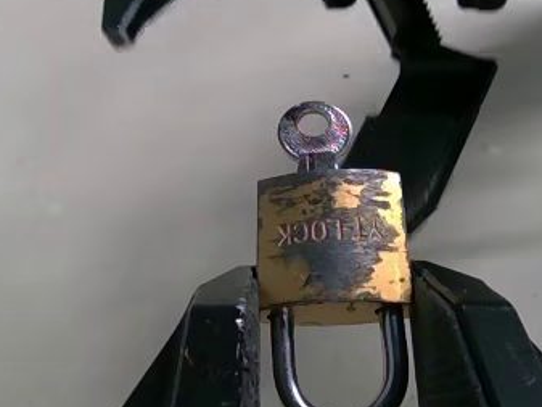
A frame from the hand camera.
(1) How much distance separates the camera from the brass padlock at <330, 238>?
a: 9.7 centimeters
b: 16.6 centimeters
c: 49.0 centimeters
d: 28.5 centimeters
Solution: a
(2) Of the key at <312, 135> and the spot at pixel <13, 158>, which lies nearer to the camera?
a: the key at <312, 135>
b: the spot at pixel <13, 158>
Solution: a
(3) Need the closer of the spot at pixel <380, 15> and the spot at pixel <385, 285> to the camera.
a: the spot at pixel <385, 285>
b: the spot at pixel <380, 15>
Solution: a
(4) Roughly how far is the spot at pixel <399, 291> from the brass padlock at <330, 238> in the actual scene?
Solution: 1.3 centimeters
